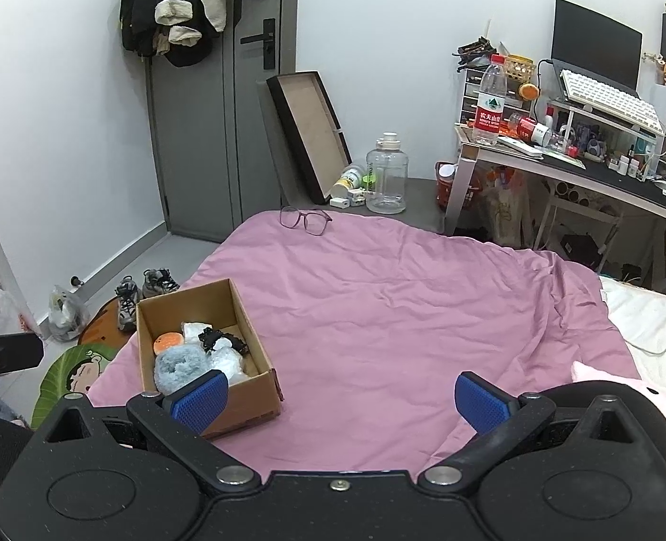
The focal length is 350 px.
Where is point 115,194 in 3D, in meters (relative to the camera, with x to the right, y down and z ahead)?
(-1.015, -0.367, 1.404)

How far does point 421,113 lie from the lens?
1.15 meters

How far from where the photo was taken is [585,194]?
37.49 inches

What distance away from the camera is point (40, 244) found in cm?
104.8

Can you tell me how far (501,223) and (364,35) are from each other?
809mm

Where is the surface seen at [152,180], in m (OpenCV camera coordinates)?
(-0.936, -0.473, 1.629)

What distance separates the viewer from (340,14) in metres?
1.03

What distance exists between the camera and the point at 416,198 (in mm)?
1098

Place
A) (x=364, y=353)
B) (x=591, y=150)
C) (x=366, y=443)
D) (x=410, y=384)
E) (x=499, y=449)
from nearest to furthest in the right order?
(x=499, y=449) → (x=366, y=443) → (x=410, y=384) → (x=364, y=353) → (x=591, y=150)

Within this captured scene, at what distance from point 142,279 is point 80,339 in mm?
437

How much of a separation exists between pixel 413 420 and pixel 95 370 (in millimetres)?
1109

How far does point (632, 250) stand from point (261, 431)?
1.43 m

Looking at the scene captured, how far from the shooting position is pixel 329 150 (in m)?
1.18

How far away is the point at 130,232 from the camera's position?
1.55 m

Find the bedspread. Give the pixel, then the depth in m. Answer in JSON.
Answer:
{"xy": [401, 317], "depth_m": 0.590}

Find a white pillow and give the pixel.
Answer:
(657, 320)

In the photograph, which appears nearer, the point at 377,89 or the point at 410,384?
the point at 410,384

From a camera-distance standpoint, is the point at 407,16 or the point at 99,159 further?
the point at 99,159

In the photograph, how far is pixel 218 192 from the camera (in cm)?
160.1
